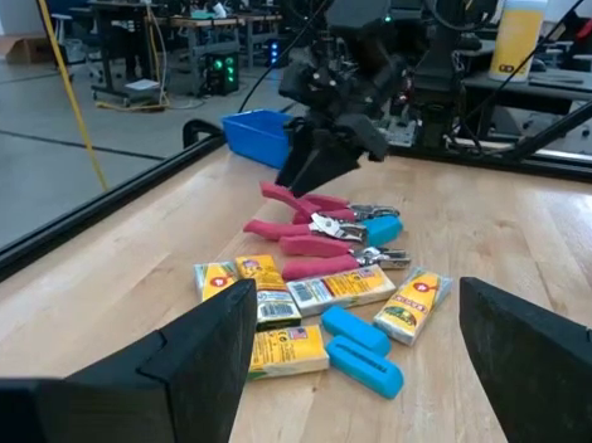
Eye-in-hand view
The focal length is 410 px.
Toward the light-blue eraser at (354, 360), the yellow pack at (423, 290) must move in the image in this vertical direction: down.
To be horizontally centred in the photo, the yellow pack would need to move left.
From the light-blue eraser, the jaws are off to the left as seen in the photo.
